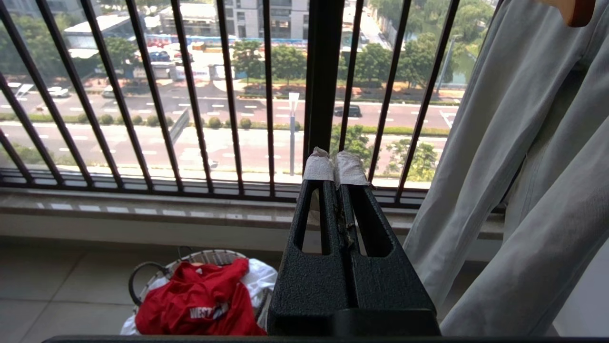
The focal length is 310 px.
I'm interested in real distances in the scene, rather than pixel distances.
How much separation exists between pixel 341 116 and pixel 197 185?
2.130 ft

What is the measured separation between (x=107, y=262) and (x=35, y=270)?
0.28m

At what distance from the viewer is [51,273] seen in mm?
1289

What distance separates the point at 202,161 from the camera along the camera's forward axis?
1.15 m

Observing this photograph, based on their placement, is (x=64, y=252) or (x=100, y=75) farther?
(x=64, y=252)

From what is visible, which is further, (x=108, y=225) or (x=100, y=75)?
(x=108, y=225)

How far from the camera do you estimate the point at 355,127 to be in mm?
1074

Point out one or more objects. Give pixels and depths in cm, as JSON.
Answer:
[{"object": "floor tiles", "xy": [57, 286], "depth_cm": 124.7}]

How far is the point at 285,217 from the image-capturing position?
120.5 centimetres

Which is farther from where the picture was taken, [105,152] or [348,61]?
[105,152]

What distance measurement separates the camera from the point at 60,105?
1.06m

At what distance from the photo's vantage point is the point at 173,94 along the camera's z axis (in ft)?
3.33

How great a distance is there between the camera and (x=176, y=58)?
0.93m

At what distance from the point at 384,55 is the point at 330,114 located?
0.801 feet

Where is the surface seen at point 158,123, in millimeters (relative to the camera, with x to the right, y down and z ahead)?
(-519, -174, 1090)

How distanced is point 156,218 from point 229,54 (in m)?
0.71

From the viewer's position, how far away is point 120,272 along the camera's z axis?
130.3 centimetres

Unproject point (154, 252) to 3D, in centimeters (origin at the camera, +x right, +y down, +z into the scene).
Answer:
(-67.1, 35.3, 136.8)
